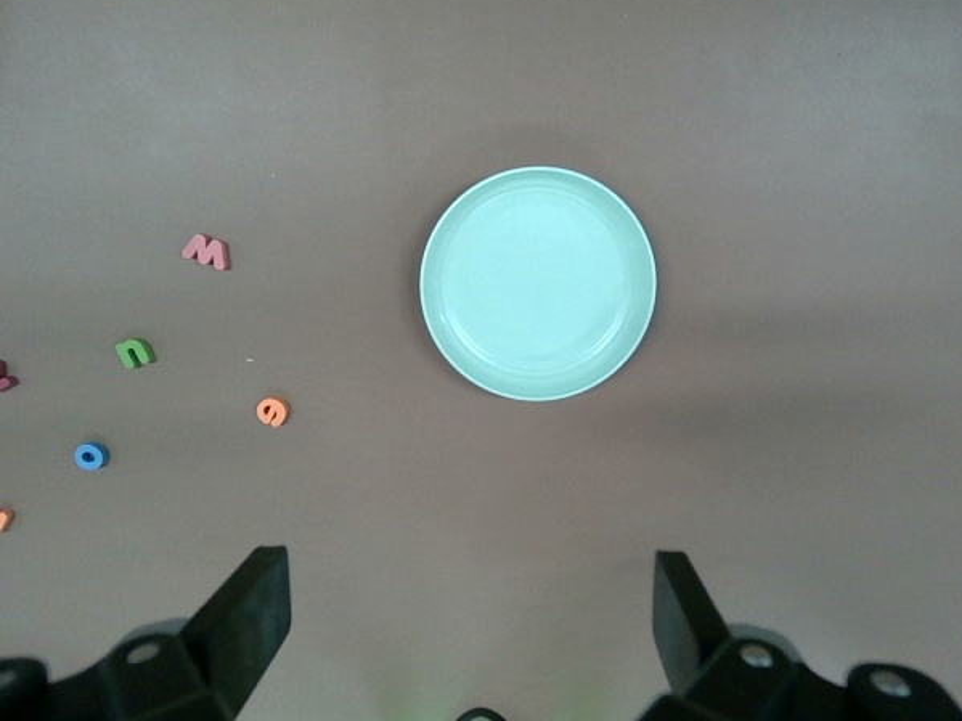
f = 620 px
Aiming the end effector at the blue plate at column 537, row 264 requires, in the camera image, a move up.
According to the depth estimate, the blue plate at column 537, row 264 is 21.2 inches from the camera.
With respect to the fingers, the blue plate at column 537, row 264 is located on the right.
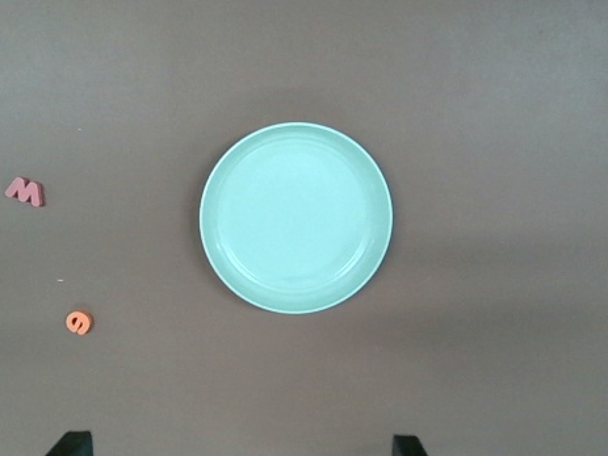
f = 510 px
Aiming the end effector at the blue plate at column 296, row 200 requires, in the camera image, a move up.
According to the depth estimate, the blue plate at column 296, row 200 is 21.2 inches from the camera.
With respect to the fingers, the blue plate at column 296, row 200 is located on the right.
